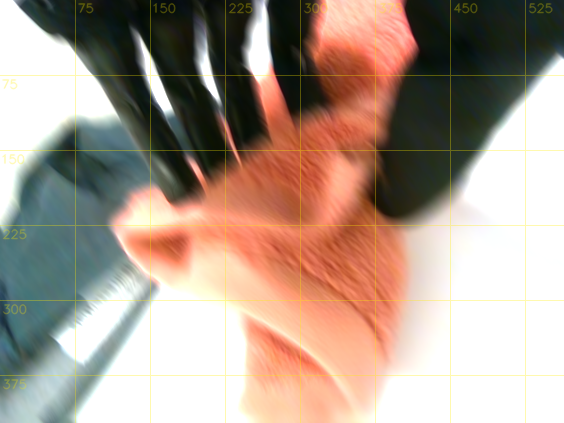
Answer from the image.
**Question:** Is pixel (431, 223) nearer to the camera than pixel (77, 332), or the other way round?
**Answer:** Pixel (431, 223).

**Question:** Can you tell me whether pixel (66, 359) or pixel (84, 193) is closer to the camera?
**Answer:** Pixel (66, 359).

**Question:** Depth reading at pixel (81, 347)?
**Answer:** Around 190 millimeters.

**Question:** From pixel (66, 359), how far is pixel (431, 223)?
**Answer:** Around 200 millimeters.

